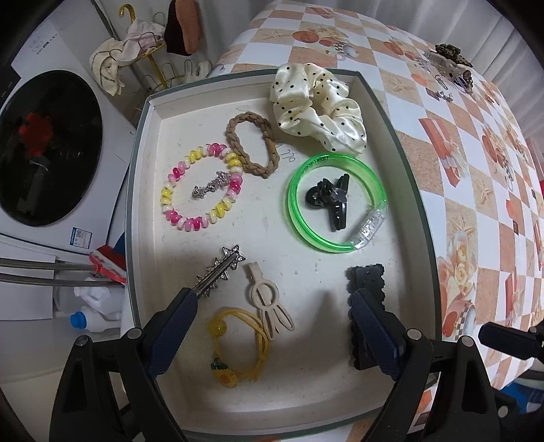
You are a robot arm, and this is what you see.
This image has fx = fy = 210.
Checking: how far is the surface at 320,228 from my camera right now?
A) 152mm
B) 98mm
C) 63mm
A
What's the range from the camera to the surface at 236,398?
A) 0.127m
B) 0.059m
A
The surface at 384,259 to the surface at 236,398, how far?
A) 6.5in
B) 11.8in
A
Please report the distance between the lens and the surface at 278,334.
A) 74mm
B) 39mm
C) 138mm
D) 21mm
C
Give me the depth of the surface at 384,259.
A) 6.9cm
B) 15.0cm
B
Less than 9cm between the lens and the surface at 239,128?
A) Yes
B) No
B
